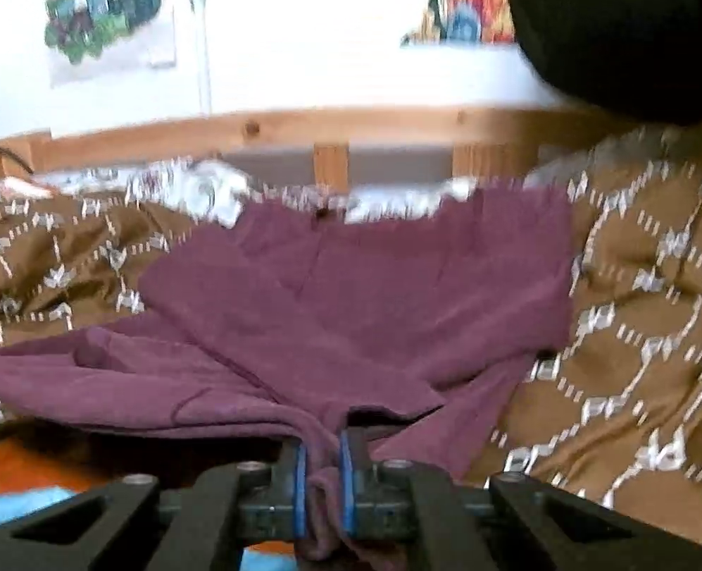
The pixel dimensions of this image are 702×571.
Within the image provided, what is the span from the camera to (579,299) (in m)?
0.415

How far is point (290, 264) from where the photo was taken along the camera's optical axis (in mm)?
527

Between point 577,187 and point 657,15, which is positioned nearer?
point 657,15

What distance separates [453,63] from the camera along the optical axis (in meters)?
0.695

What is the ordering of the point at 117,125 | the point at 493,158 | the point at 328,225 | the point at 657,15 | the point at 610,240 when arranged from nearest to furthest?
the point at 657,15 < the point at 610,240 < the point at 328,225 < the point at 493,158 < the point at 117,125

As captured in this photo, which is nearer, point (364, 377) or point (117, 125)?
point (364, 377)

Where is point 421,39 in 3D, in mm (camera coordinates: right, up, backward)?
(104, 355, -687)

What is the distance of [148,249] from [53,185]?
19.8cm

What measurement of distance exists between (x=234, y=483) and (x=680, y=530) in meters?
0.247

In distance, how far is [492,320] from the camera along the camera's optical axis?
407 mm

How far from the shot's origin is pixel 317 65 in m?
0.719

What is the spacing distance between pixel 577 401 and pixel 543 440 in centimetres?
5.1

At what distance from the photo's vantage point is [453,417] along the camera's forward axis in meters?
0.299

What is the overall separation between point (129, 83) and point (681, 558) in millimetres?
888

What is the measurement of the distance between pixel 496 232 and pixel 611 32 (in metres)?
0.231

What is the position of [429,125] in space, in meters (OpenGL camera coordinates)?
(0.105, 0.213, -0.668)

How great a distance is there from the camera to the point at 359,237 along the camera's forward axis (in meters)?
0.556

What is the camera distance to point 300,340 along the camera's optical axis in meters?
0.410

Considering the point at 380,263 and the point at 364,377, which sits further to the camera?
the point at 380,263

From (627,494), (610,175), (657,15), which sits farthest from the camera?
(610,175)

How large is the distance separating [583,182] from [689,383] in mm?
269

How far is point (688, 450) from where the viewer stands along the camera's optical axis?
0.254 m

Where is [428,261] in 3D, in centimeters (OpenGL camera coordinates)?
(7.5, 2.4, -50.1)
